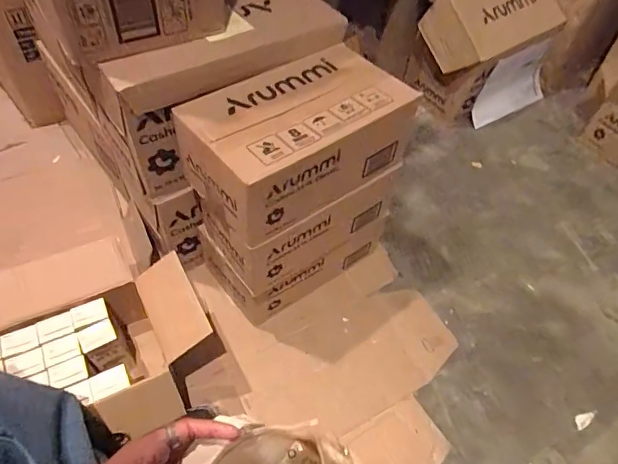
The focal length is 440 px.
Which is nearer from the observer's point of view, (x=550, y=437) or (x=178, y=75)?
(x=178, y=75)

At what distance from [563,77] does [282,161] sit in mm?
1065

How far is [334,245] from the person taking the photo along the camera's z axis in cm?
75.2

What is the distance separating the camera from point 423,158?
1082mm

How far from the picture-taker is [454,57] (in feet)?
3.37

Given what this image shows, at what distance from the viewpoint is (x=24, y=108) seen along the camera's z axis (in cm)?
103.3

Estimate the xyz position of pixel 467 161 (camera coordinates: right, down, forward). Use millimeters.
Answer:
(390, -173, 1093)

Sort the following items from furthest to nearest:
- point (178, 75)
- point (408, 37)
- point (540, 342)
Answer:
point (408, 37) → point (540, 342) → point (178, 75)

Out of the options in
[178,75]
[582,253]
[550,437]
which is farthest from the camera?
[582,253]

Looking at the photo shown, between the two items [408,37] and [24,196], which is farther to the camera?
[408,37]

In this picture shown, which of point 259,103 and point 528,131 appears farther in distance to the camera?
point 528,131

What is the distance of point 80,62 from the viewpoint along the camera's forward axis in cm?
54.6

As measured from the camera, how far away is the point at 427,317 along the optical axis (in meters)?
0.83

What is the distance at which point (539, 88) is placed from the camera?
47.69 inches

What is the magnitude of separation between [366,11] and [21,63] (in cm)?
78.5

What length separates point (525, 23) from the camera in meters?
1.05

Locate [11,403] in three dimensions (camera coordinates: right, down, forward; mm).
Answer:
(-300, 173, 442)

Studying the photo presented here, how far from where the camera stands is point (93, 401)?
1.919 feet

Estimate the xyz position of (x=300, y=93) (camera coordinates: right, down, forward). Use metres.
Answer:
(-0.012, -0.190, 0.610)

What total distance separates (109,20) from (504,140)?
947mm

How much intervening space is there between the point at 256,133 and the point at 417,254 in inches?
19.57

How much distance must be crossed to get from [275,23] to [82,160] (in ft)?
2.02

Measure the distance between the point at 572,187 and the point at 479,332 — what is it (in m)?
0.48
